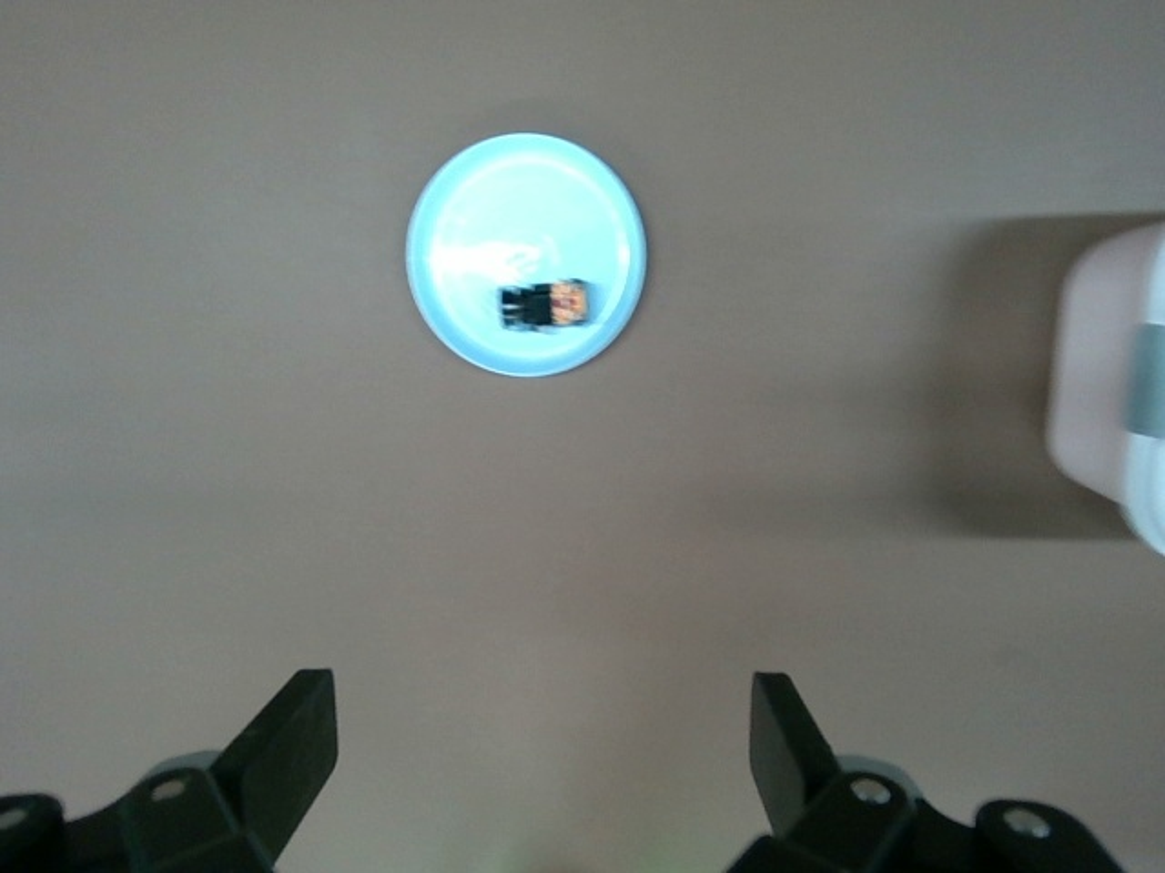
### Does the light blue plate at [523, 210] surpass 8 centimetres in width? (yes/no)
Yes

### Let me know the depth of the light blue plate at [523, 210]. No need to be exact. Don't use digits.
Fifty-six centimetres

